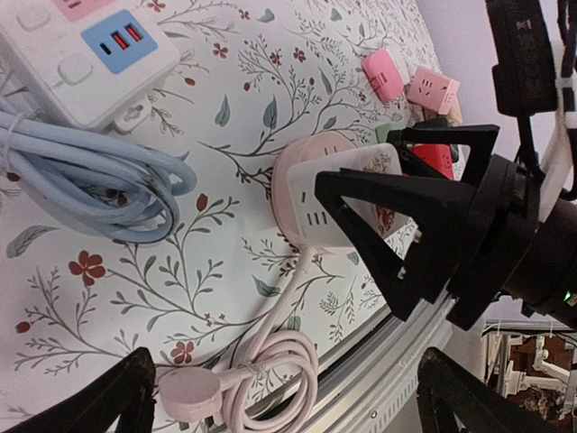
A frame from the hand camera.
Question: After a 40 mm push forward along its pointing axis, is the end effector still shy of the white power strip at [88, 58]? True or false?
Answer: true

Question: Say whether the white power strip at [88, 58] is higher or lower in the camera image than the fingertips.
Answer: higher

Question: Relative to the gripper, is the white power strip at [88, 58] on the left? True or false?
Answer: true

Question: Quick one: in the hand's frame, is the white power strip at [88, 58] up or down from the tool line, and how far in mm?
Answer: 107 mm up

